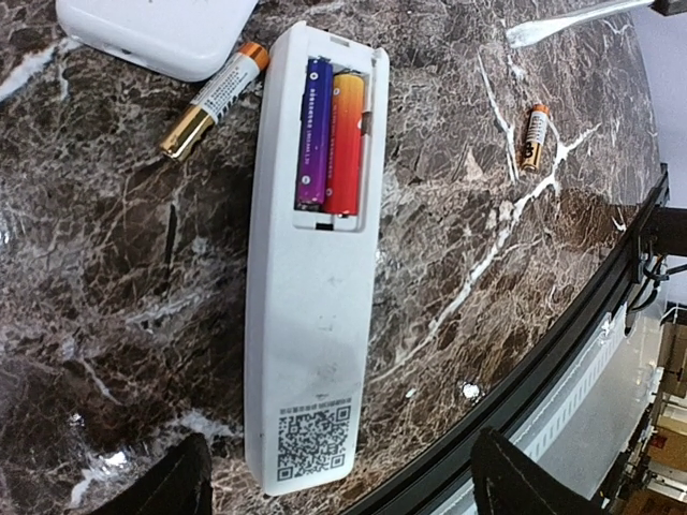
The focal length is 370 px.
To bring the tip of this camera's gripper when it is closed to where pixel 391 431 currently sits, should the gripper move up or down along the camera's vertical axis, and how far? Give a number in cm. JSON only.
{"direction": "down", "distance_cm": 2.5}

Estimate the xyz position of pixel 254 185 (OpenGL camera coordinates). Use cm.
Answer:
(-2.3, 2.1, -10.2)

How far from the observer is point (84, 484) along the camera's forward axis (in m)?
0.089

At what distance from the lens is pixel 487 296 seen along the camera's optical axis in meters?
0.177

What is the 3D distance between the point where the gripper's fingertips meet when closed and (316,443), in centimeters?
1.9

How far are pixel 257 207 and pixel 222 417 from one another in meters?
0.072

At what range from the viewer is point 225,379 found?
113 millimetres

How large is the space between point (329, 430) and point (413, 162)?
0.344 ft

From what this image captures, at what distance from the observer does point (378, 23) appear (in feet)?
0.414

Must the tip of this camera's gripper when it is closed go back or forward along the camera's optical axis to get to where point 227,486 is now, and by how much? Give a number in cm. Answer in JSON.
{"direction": "forward", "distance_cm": 2.4}

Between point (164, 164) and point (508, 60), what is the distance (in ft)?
0.607

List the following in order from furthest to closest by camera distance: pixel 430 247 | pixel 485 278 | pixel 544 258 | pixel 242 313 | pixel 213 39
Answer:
pixel 544 258 → pixel 485 278 → pixel 430 247 → pixel 242 313 → pixel 213 39

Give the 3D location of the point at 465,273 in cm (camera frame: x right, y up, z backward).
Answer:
(6.1, -0.7, -16.5)

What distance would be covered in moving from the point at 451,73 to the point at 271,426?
0.525ft

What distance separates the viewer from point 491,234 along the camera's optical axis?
0.173 metres

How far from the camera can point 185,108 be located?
9.1 centimetres

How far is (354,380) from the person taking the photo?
11.2 cm

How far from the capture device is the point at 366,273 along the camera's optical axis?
110 mm

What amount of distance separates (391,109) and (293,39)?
0.055m

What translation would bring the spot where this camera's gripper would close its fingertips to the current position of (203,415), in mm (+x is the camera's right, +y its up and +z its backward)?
(-46, 2, -18)

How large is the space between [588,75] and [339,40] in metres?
0.270

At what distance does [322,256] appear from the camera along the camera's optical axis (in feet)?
0.336

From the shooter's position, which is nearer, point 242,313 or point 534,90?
point 242,313

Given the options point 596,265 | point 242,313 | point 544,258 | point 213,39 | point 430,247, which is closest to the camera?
point 213,39

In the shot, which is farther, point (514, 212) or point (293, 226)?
point (514, 212)

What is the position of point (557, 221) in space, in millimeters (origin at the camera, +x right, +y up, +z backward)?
(147, 24, -211)

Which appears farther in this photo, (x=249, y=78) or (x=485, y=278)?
(x=485, y=278)
